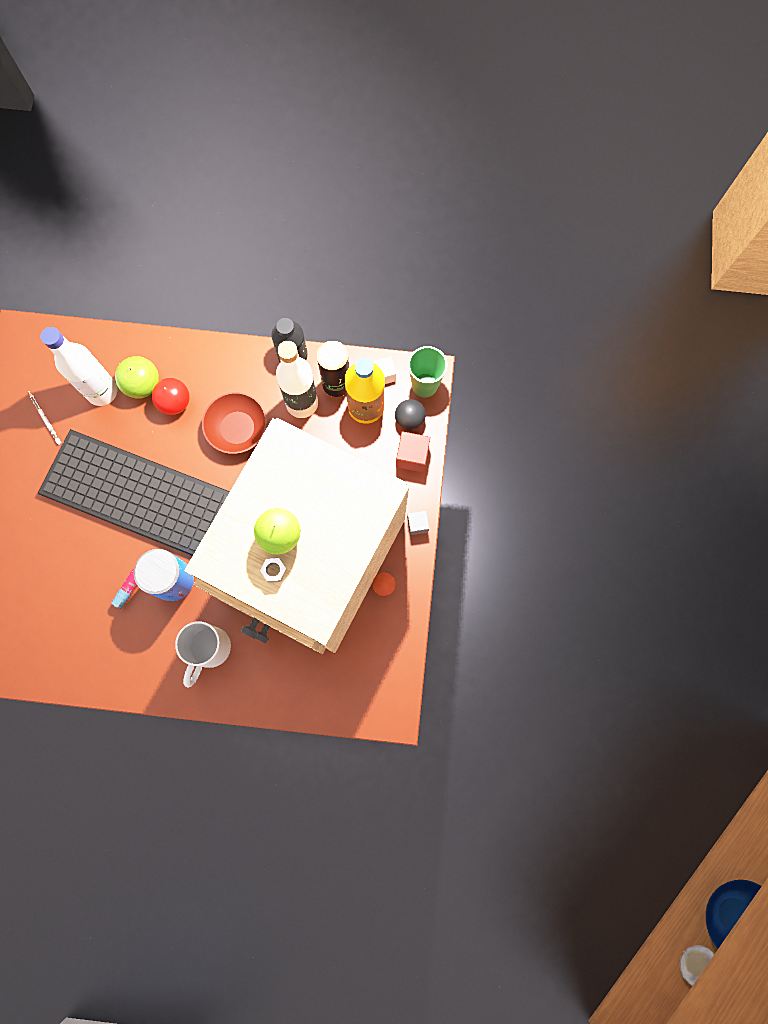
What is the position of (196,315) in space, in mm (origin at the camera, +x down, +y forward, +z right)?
(-591, 2359, -564)

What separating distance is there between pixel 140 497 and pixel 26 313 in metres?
0.440

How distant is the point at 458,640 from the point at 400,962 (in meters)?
0.815

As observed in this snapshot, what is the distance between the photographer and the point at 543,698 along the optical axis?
211.3cm

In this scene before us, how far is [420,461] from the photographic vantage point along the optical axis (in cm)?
137.3

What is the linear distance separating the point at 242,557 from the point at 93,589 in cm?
38.5

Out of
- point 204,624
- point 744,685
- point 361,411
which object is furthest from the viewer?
point 744,685

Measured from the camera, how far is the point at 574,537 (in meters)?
2.212

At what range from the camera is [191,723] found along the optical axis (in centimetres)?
209.6

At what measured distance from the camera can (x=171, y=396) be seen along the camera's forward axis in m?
1.392

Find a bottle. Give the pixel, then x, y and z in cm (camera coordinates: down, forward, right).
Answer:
[80, 368], at (-23.9, 130.8, -50.6)

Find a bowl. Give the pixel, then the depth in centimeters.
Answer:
[234,422], 143.9 centimeters

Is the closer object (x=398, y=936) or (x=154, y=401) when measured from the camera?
(x=154, y=401)

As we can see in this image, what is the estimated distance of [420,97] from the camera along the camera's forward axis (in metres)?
2.532

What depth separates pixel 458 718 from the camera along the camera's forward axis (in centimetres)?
210.1

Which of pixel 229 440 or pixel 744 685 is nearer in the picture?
pixel 229 440

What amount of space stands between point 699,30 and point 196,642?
2589 mm

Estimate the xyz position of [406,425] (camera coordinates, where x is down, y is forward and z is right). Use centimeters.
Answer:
(-15.4, 140.0, 4.0)

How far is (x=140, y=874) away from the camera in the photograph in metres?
2.012
